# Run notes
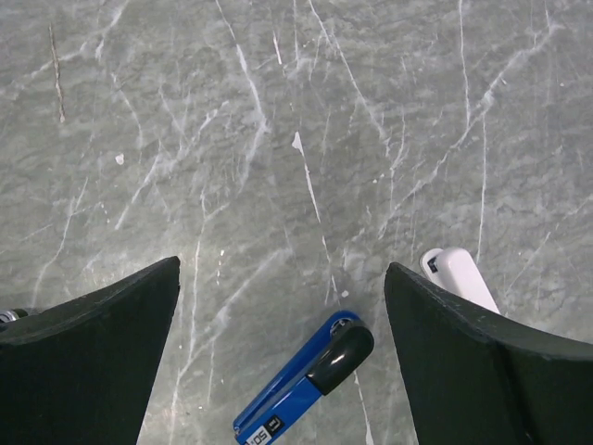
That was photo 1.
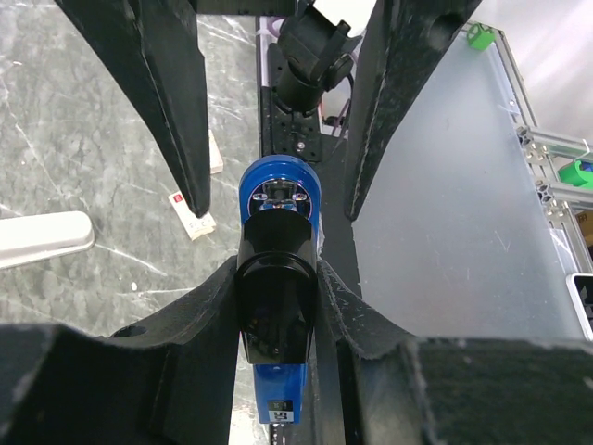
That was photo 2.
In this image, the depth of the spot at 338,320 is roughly 8.6 centimetres.
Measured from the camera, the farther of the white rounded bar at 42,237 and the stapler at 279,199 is the white rounded bar.
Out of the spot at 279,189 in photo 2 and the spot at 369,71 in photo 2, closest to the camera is the spot at 369,71 in photo 2.
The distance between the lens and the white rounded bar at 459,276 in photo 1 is 32.8 centimetres.
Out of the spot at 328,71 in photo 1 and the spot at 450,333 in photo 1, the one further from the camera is the spot at 328,71 in photo 1.
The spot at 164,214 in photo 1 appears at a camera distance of 35.0 centimetres.
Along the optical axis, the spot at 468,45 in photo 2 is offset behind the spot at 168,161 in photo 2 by 62.5 centimetres.
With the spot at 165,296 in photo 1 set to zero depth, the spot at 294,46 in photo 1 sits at 25.9 centimetres.
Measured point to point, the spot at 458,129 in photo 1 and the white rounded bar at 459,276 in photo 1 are 17.6 centimetres apart.
